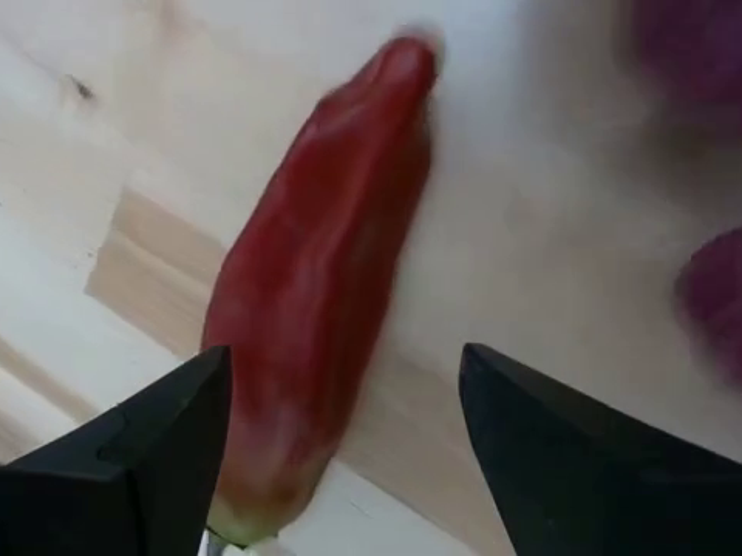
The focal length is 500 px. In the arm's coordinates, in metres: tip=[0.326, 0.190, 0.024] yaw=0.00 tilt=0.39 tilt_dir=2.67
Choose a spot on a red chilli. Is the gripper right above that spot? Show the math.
Red chilli: pixel (319, 294)
Where the gripper would land: (363, 343)
Gap right in the picture ~ -0.009 m
Gap up in the picture ~ 0.014 m
Picture right, in the arm's axes = (cos(yaw), sin(yaw)) = (cos(0.00), sin(0.00)) = (1.000, 0.000)
Picture up, in the arm's axes = (-sin(yaw), cos(yaw)) = (0.000, 1.000)
Move = gap right * picture right + gap up * picture up = -0.009 * (1.000, 0.000) + 0.014 * (0.000, 1.000) = (-0.009, 0.014) m
New position = tip + move = (0.326, 0.190) + (-0.009, 0.014) = (0.317, 0.204) m
Length of the move = sqrt((-0.009)**2 + 0.014**2) = 0.017 m
Lined up (within 0.02 m)? 0.017 < 0.02, so yes
